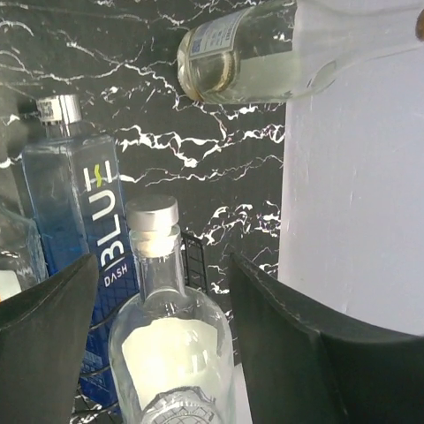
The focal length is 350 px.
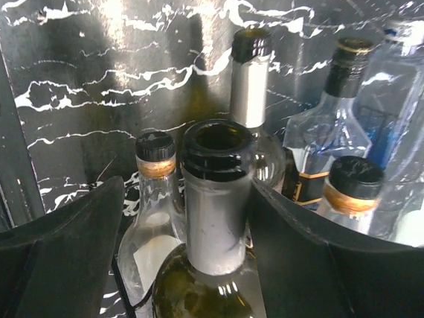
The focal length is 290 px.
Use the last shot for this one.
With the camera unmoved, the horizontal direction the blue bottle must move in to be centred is left.
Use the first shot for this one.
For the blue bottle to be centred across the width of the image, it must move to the right.
